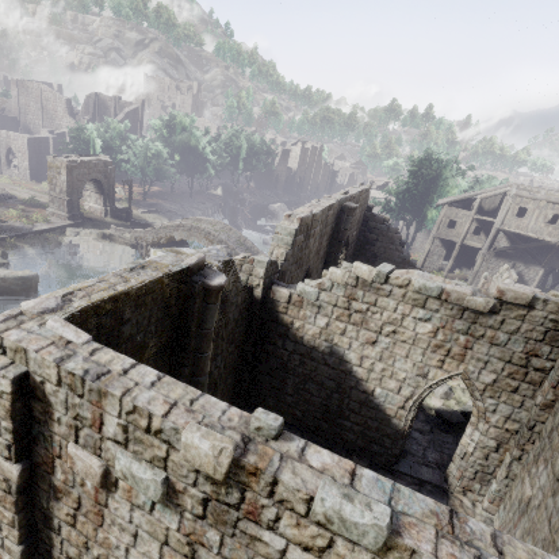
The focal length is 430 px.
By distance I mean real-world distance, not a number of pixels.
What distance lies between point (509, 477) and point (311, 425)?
240 inches

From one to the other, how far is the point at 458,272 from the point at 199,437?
4817cm

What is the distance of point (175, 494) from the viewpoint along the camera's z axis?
190 inches

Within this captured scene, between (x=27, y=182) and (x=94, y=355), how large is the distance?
6335 cm

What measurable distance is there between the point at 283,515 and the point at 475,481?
11966 mm

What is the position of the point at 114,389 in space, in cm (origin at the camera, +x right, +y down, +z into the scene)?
(-198, 131, 487)

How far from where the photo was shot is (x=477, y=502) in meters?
13.9

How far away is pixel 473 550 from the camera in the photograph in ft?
12.9

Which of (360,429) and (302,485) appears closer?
(302,485)

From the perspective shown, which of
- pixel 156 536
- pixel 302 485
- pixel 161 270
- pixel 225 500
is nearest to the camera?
pixel 302 485

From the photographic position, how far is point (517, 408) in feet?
42.1

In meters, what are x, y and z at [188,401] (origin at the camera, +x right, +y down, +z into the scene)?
(-1.10, 1.47, 4.98)

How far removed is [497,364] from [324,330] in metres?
4.97

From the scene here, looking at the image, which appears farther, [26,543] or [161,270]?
[161,270]

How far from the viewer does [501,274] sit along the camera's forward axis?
2736cm

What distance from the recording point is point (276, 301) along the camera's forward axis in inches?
577

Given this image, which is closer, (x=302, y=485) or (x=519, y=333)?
(x=302, y=485)

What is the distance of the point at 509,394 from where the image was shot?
42.1 feet

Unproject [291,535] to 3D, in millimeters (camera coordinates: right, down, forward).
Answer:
(127, 2698, 4307)

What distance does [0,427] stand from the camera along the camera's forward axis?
17.6 feet

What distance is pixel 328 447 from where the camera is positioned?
14878 millimetres

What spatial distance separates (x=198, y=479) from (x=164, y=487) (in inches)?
18.7

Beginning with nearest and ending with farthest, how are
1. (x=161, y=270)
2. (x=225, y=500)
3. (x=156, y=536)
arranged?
(x=225, y=500) < (x=156, y=536) < (x=161, y=270)
